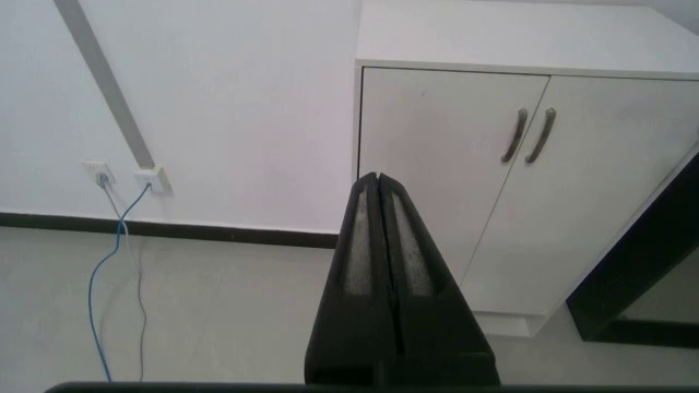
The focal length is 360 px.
Camera-wise, pixel (x=511, y=64) or pixel (x=644, y=308), which is closer?
Answer: pixel (x=511, y=64)
depth from camera for pixel (x=282, y=343)
[centimetres]
Answer: 108.4
ok so pixel (x=252, y=278) and pixel (x=630, y=22), which one is further away from the camera in this shot
Answer: pixel (x=252, y=278)
Let me check the distance from pixel (x=644, y=308) to pixel (x=282, y=343). [centimetres]
Answer: 103.3
Is pixel (x=23, y=219) out past 60 cm from the camera? True or false?
Answer: True
Please report the distance between the lens and pixel (x=259, y=261). [centimetres]
Answer: 126.0
